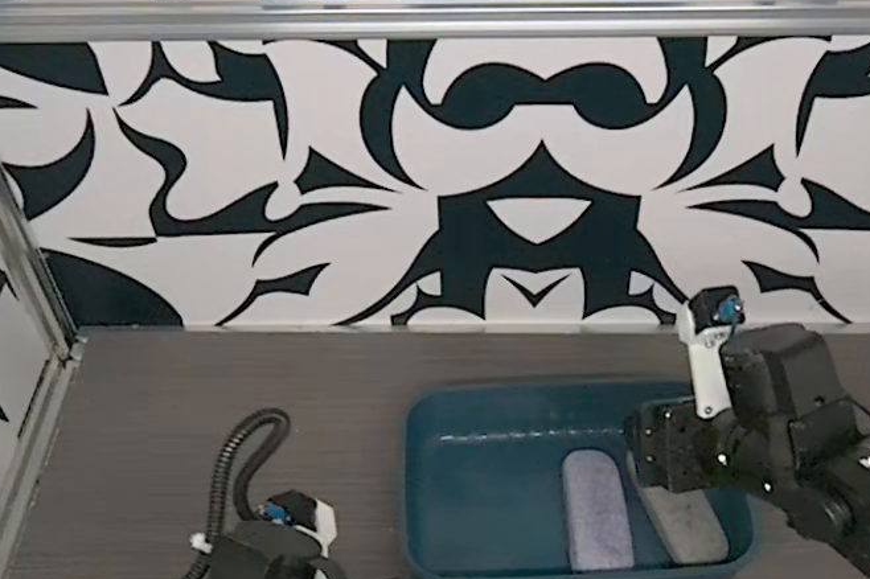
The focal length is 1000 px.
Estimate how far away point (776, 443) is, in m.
0.619
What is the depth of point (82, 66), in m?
0.992
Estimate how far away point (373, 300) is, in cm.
125.0
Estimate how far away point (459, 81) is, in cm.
102.5
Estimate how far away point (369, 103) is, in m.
1.040
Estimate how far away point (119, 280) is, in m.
1.216
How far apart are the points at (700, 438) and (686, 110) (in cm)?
46.7
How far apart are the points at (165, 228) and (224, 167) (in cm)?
11.6
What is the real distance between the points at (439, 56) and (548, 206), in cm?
21.9
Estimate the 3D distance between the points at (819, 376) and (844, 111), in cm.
56.4
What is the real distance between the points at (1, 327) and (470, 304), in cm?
53.9
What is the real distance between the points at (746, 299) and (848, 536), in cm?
70.5
